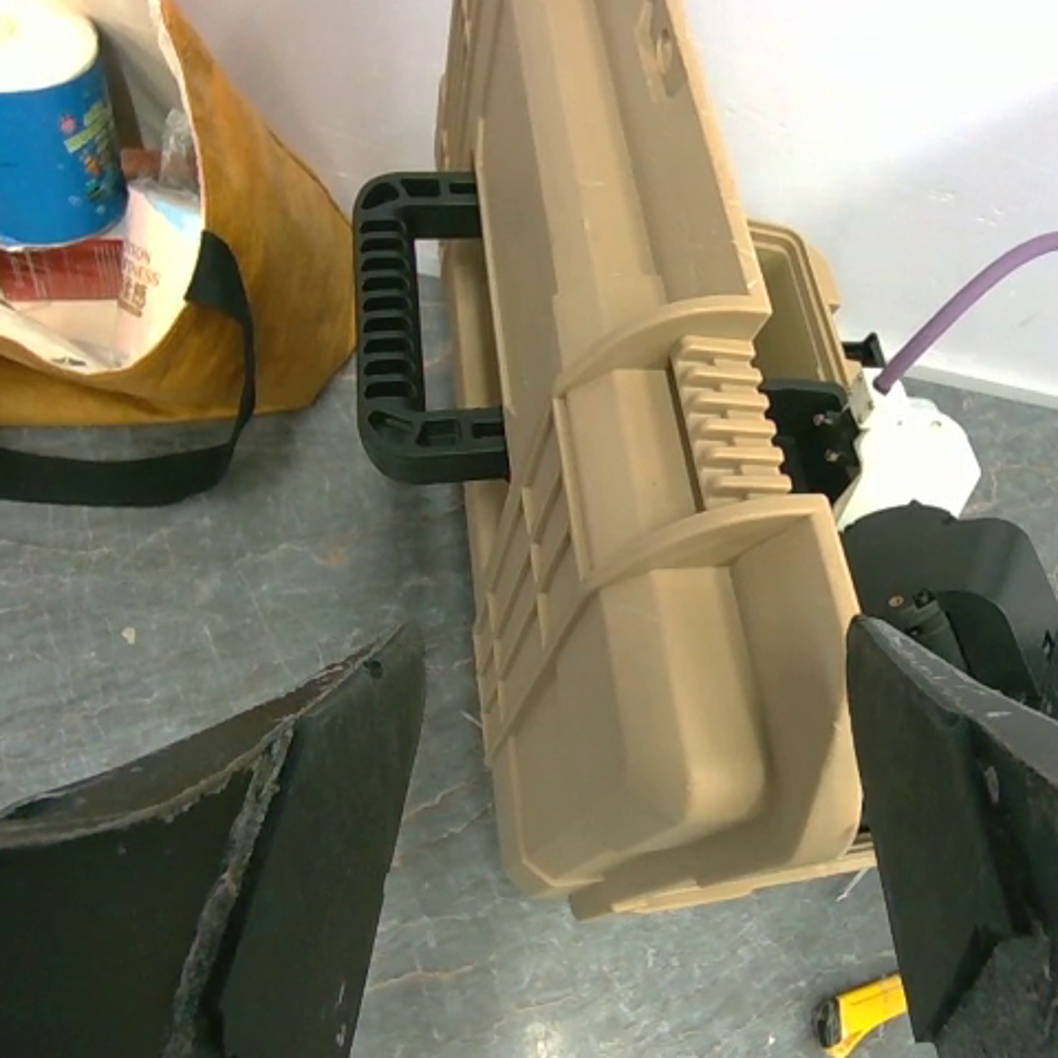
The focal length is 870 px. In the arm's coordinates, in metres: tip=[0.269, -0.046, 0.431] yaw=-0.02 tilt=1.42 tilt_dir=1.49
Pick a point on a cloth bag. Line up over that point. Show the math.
Cloth bag: pixel (292, 287)
Spot straight below the gripper: (360, 924)
Error right in the image: about -0.104 m
Error up in the image: about 0.312 m
Image right, in the arm's axes = (cos(yaw), sin(yaw)) = (cos(-0.02), sin(-0.02)) = (1.000, -0.020)
Image up, in the arm's axes = (-sin(yaw), cos(yaw)) = (0.020, 1.000)
Move = error right * image right + error up * image up = -0.104 * (1.000, -0.020) + 0.312 * (0.020, 1.000) = (-0.098, 0.314) m
New position = tip + move = (0.269, -0.046) + (-0.098, 0.314) = (0.171, 0.268) m
Length of the move = sqrt((-0.098)^2 + 0.314^2) = 0.329 m
Lined up already (within 0.02 m)? 0.329 >= 0.02, so no
